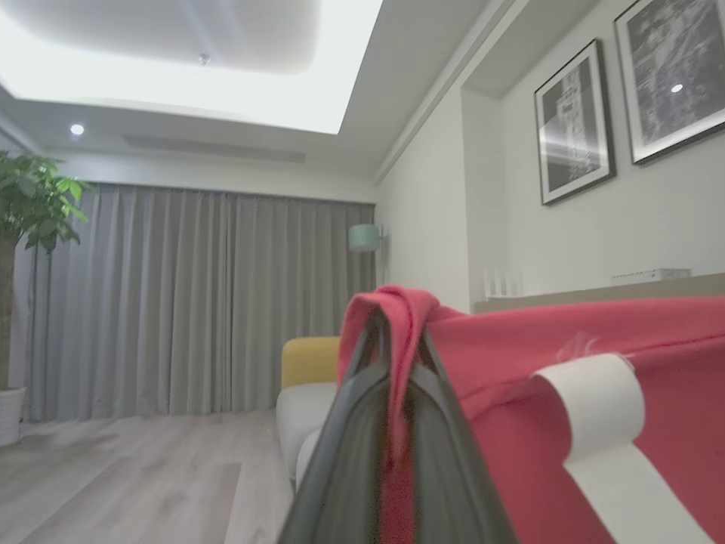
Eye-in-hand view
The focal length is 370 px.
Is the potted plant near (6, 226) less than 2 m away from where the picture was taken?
no
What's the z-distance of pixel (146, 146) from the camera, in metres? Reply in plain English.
Somewhere near 3.36 m.
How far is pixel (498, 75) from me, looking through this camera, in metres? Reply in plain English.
2.02 m or so.
